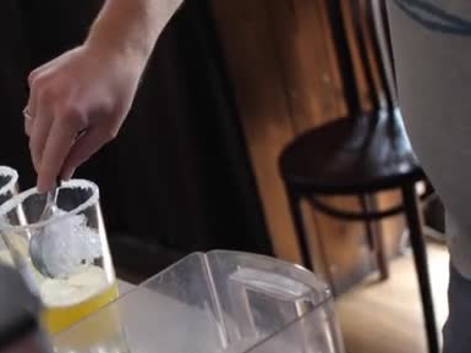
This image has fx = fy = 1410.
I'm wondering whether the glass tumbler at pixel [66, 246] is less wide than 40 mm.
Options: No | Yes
No
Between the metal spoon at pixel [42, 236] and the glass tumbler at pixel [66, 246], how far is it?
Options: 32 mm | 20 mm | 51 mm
20 mm
